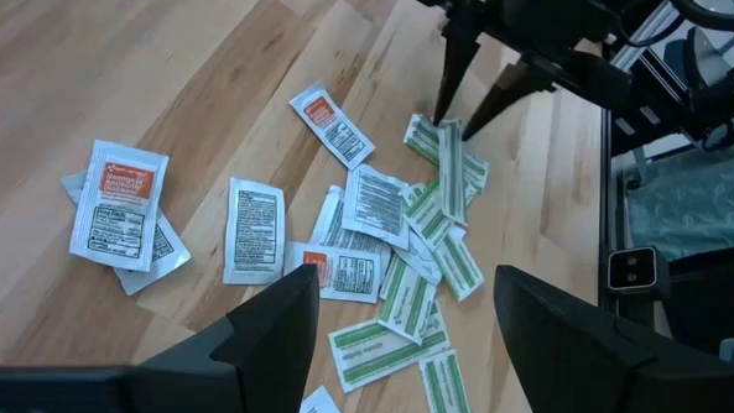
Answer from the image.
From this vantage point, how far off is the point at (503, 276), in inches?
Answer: Around 3.8 inches.
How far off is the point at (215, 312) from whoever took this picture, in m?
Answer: Around 0.207 meters.
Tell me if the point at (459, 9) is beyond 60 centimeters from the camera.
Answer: No.
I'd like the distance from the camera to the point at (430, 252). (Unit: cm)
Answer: Around 28.8 centimeters.
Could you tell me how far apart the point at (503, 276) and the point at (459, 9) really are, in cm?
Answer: Around 24.5 centimeters.
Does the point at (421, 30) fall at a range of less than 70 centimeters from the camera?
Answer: Yes.
